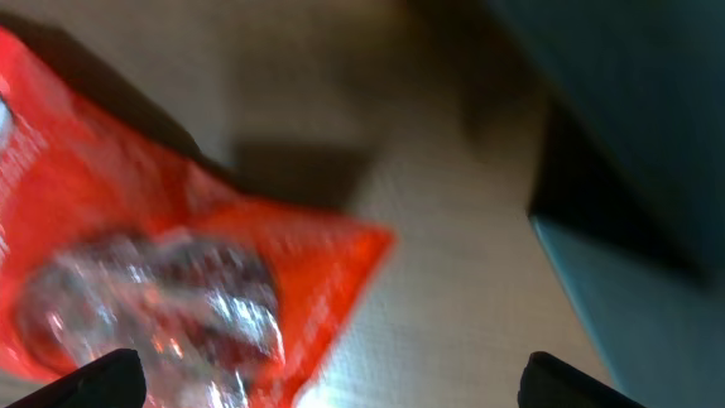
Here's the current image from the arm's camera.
- the red biscuit pack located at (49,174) left/right of gripper: Left
- the red biscuit pack offset from the gripper tips along pointing direction: 5 centimetres
